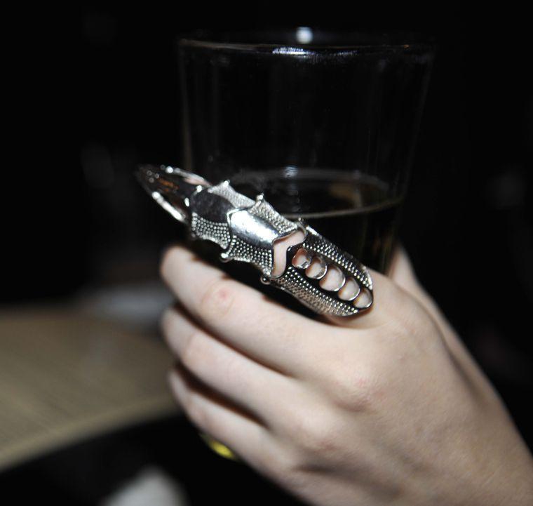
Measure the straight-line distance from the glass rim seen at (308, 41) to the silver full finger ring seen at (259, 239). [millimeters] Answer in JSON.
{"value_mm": 113}

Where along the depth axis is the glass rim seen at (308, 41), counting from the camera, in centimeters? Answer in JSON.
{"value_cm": 36.7}

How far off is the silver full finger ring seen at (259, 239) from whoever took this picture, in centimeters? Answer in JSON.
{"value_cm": 28.4}

